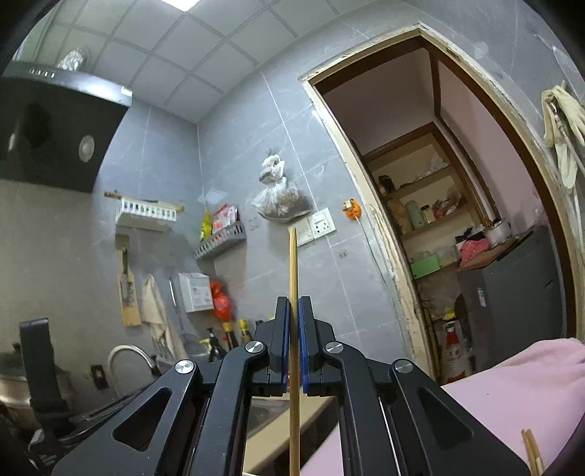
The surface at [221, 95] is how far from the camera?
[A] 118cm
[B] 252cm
[A] 118cm

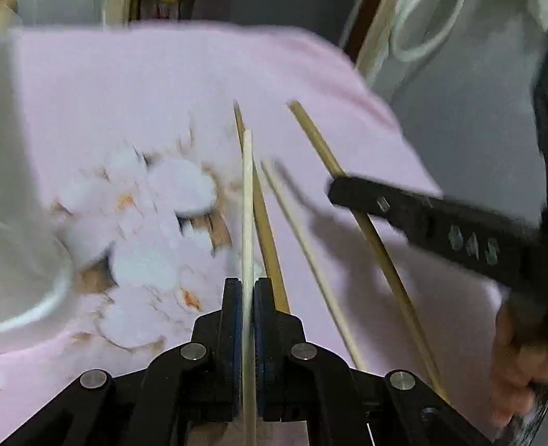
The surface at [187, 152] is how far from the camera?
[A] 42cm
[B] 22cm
[B] 22cm

